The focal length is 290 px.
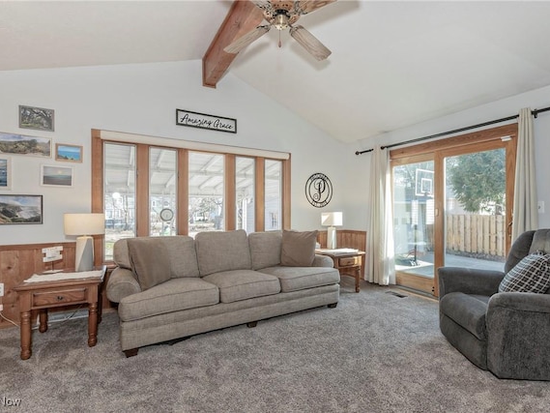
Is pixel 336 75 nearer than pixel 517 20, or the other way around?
pixel 517 20

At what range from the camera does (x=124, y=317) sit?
234cm

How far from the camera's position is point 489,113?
3418mm

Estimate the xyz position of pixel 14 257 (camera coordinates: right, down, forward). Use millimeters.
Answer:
(-2662, 522, 2965)

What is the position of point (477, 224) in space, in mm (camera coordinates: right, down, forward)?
(2524, 228, 3582)

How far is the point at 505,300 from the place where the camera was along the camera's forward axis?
202 centimetres

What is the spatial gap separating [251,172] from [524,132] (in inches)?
133

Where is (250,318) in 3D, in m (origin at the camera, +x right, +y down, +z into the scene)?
(-0.24, 1.14, 2.94)

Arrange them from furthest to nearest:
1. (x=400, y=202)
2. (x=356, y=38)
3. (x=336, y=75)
(x=400, y=202), (x=336, y=75), (x=356, y=38)

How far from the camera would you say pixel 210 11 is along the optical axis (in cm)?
279

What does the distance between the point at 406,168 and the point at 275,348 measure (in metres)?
3.43

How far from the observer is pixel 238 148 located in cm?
428

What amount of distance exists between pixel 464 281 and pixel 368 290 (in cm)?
173

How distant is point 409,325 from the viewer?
2.99 meters

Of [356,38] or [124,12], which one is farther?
[356,38]

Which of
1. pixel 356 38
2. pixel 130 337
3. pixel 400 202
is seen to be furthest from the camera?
pixel 400 202

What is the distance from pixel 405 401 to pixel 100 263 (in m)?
3.36

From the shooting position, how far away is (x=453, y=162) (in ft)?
12.7

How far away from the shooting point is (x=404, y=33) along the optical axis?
279 centimetres

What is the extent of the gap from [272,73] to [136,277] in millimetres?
3081

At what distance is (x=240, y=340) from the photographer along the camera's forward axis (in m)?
2.65

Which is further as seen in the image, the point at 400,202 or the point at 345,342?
the point at 400,202

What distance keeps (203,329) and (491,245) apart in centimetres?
343
